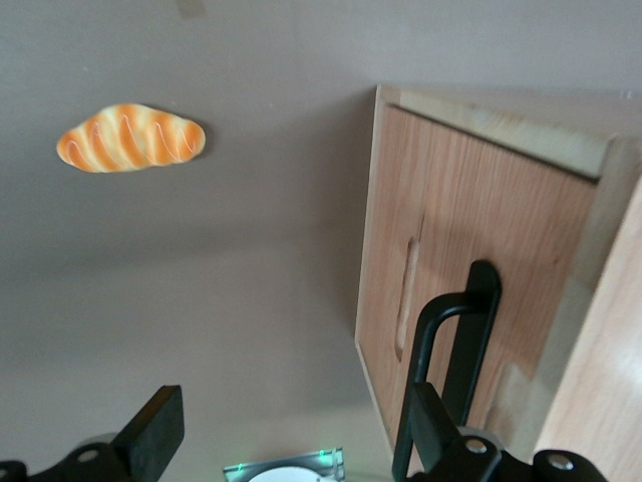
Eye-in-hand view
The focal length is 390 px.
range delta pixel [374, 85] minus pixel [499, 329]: 8.1 inches.
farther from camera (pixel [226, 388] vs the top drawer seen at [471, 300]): Pixel [226, 388].
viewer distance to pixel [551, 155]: 6.2 inches.
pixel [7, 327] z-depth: 18.7 inches.
